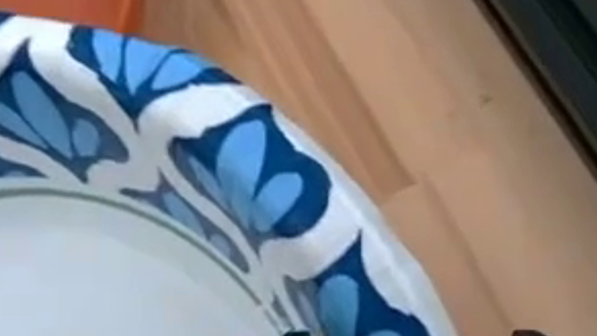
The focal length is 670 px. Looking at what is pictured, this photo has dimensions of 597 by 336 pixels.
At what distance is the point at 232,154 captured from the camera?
10.4cm

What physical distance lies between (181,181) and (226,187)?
1.4cm

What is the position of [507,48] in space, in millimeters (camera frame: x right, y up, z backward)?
(56, 32, -177)

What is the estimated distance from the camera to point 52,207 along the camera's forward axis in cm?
14.3

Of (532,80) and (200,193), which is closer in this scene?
(200,193)

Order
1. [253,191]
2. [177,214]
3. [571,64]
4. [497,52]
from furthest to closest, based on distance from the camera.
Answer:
1. [497,52]
2. [571,64]
3. [177,214]
4. [253,191]

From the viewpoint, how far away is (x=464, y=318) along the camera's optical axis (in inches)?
5.98

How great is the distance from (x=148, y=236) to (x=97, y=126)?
0.031 meters

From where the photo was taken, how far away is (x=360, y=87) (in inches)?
7.35

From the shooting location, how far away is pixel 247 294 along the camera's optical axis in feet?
0.444

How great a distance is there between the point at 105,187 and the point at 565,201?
0.339 ft

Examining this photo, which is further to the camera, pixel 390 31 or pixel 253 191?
pixel 390 31

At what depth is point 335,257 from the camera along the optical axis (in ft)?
0.319

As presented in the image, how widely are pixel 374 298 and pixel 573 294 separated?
0.242ft

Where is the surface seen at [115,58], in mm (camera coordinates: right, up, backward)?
(-28, 17, -110)

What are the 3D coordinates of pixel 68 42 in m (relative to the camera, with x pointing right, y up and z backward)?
(-0.036, 0.020, -0.113)

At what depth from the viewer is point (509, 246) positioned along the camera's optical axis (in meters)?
0.155

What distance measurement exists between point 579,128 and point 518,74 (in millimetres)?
22

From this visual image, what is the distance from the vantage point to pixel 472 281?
155 mm

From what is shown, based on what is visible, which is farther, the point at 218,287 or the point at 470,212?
the point at 470,212

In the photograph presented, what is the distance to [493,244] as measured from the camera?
0.157 m

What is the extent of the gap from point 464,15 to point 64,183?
11.3 centimetres

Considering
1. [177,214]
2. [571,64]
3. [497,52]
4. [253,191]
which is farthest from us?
[497,52]
